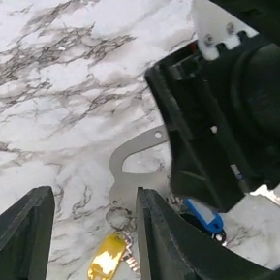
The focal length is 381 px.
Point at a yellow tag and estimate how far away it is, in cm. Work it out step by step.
Position in the image: (106, 259)
Endpoints: (96, 253), (118, 266)
Apparent span = √((118 - 96)² + (266 - 253)²) = 26 px
Actual span ≈ 2.2 cm
Distance from the camera = focal length · actual span / apparent span = 381 · 2.2 / 26 = 32.2 cm
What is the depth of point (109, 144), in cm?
39.9
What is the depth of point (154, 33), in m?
0.475
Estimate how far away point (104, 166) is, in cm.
38.7
